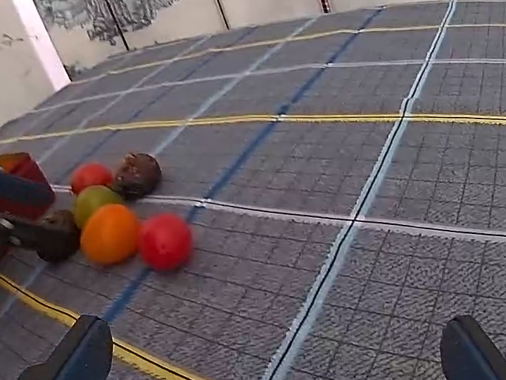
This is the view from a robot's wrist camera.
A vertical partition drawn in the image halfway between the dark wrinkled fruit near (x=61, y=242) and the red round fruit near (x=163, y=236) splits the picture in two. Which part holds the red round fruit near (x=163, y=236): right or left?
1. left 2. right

2

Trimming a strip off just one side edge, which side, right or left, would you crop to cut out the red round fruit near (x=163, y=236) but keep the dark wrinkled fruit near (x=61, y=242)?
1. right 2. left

1

